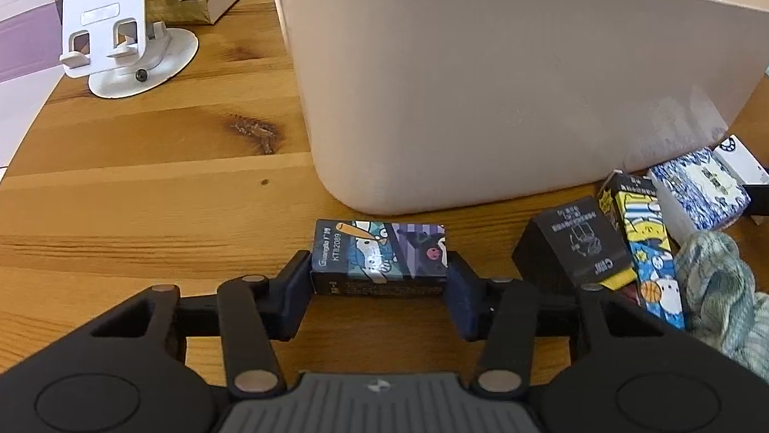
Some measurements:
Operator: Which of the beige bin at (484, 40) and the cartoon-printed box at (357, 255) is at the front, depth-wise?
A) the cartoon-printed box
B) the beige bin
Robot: B
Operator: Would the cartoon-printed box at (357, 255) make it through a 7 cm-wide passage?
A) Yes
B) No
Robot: A
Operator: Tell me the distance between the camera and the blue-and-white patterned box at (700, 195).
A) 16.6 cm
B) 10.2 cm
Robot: A
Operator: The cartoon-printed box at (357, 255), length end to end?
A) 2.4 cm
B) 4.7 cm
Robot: B
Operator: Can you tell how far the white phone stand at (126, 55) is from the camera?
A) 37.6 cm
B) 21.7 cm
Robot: B
